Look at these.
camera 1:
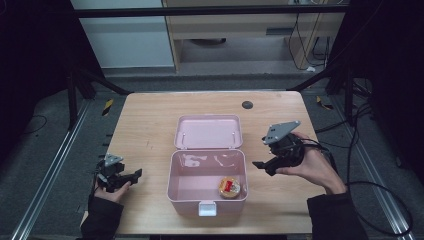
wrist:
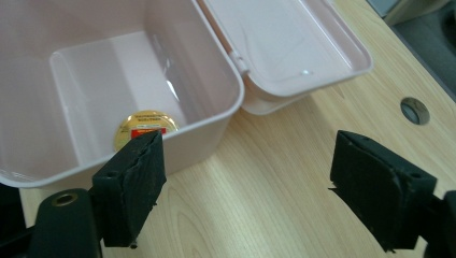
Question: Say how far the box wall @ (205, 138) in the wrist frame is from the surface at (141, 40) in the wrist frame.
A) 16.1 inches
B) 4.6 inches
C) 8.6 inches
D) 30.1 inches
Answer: C

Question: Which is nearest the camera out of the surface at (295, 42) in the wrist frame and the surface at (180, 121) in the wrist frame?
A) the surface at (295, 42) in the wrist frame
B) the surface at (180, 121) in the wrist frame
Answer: A

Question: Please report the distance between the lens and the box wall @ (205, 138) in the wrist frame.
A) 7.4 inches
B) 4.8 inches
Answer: A

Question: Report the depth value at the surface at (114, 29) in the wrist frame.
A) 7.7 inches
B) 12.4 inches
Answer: B

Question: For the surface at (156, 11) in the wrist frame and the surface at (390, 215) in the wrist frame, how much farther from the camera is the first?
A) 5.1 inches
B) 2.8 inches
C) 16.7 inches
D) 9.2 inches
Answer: D

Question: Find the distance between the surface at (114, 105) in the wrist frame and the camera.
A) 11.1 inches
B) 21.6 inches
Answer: A

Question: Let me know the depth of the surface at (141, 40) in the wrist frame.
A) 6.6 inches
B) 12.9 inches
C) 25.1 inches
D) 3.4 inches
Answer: B

